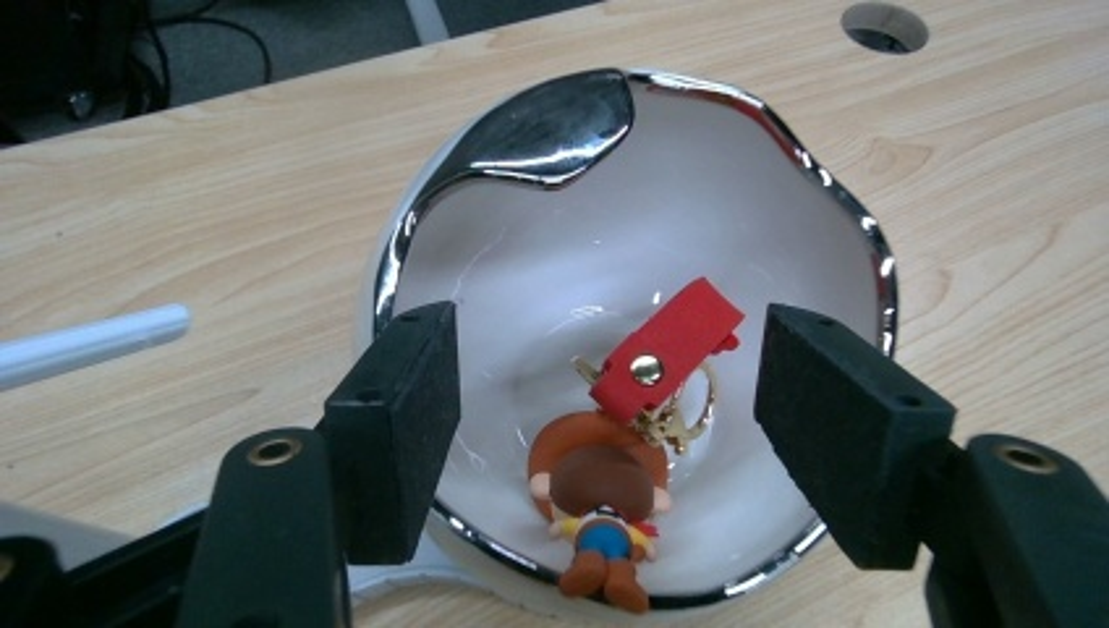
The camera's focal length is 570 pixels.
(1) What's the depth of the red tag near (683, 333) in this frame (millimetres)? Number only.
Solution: 141
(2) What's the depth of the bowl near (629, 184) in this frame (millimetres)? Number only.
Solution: 171
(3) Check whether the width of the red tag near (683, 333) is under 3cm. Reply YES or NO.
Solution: YES.
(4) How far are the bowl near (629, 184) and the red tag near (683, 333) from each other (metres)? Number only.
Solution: 0.054
